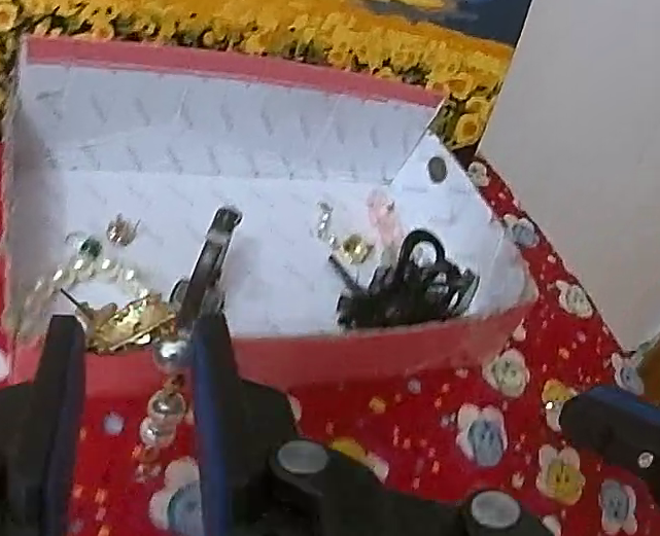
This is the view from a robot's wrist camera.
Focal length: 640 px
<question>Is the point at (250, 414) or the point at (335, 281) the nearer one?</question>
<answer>point at (250, 414)</answer>
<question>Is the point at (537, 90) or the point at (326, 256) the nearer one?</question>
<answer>point at (326, 256)</answer>
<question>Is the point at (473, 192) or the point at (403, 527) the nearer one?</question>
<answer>point at (403, 527)</answer>
